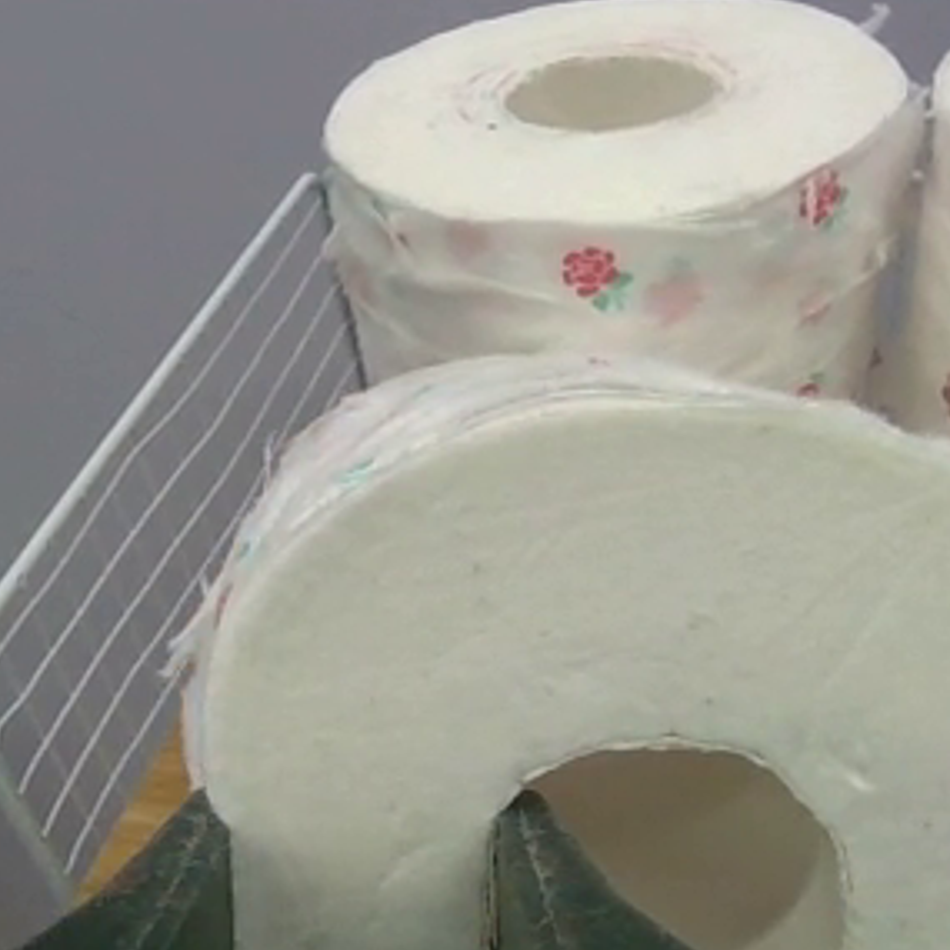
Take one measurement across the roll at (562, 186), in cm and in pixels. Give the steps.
Actual size ≈ 10.7 cm
Edges: (330, 178), (909, 199)
Size in the image = √((909 − 330)² + (199 − 178)²) = 579 px
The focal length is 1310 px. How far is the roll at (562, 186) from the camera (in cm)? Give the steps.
Depth = focal length × actual size ÷ size in the image = 1310 × 10.7 ÷ 579 = 24.2 cm
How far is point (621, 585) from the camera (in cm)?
12.5
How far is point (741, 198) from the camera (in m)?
0.22
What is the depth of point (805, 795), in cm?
13.4
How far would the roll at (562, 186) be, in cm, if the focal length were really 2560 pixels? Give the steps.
Depth = focal length × actual size ÷ size in the image = 2560 × 10.7 ÷ 579 = 47.3 cm
